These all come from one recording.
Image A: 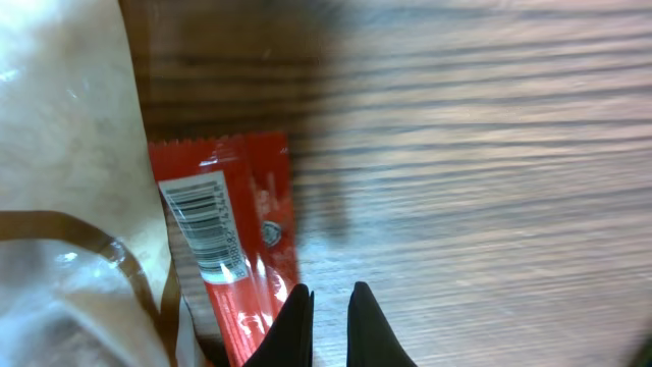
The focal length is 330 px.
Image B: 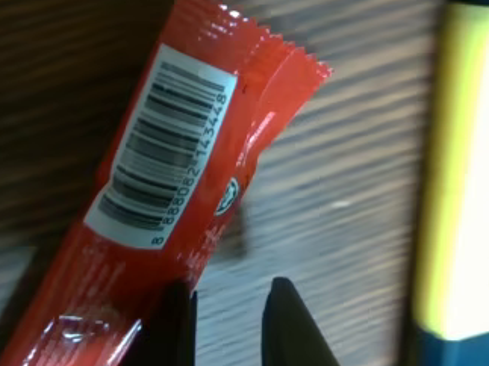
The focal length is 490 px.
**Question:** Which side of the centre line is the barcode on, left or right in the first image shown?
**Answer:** left

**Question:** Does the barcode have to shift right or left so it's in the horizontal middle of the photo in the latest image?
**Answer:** right

